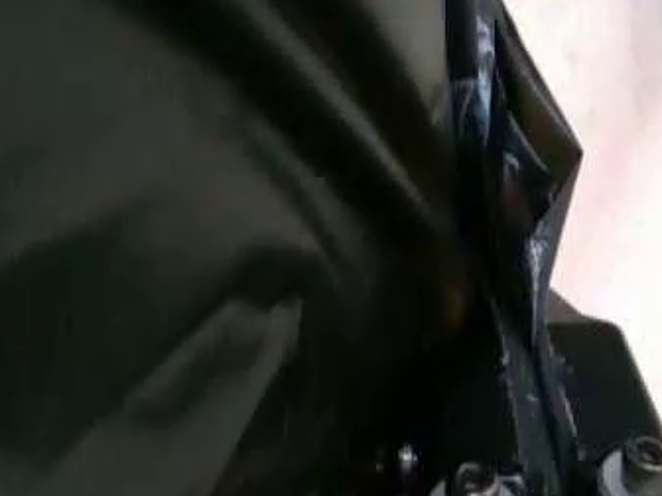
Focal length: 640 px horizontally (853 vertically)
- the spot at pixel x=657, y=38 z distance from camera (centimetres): 35
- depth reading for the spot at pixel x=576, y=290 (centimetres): 42
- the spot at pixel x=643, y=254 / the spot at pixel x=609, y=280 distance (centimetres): 3
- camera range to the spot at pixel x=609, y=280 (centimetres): 40
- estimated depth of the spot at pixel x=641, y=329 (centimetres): 39
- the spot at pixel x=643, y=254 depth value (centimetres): 38
